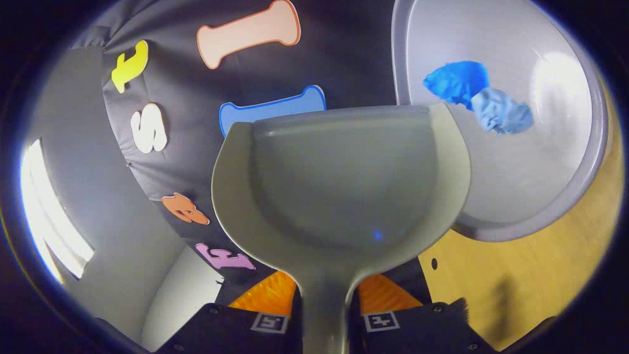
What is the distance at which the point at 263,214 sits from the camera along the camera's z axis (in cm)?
16.0

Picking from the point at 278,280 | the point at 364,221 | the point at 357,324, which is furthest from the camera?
the point at 364,221

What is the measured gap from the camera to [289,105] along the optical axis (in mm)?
403

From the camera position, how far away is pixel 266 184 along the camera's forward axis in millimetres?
173

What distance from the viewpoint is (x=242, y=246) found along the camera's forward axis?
125mm

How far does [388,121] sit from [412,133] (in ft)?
0.076

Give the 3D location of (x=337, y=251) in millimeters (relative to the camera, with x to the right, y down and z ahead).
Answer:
(16, 58, 135)

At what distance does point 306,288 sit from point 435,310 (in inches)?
2.77

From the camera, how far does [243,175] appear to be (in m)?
0.174

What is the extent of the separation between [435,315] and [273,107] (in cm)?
43.8

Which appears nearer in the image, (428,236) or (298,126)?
(428,236)

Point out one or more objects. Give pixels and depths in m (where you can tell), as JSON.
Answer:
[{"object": "white bin", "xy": [501, 132]}, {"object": "dustpan", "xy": [340, 183], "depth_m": 0.157}]

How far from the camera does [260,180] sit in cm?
17.5

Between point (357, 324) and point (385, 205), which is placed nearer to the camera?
point (357, 324)

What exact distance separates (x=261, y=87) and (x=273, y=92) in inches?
1.18

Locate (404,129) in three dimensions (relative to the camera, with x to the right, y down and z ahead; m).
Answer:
(0.074, -0.046, 0.156)

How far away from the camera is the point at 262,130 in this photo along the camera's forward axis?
0.191 meters

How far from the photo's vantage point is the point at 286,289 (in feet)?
0.304
